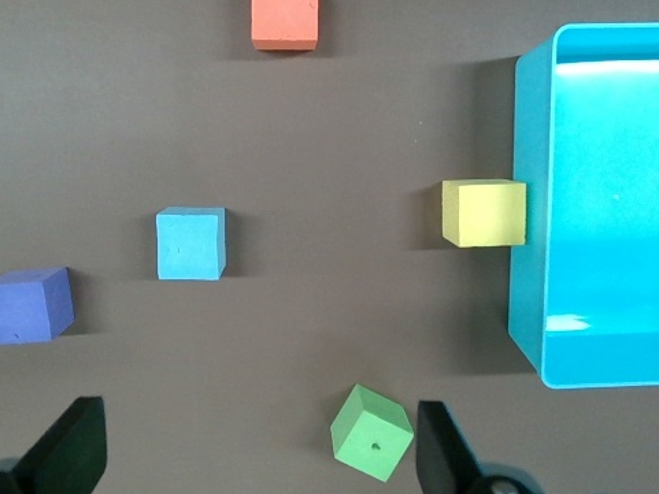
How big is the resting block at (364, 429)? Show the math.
True span ≈ 7.8 cm
Endpoints: (337, 416), (405, 450)
Span in the image = √((405 - 337)² + (450 - 416)²) = 76 px
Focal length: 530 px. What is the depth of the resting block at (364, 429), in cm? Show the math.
Distance from the camera = focal length × true span / span in the image = 530 × 7.8 / 76 = 54.4 cm
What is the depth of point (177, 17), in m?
0.525
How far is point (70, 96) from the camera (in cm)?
53.6
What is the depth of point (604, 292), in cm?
57.1
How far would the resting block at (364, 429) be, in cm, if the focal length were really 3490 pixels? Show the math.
Distance from the camera = focal length × true span / span in the image = 3490 × 7.8 / 76 = 358.2 cm
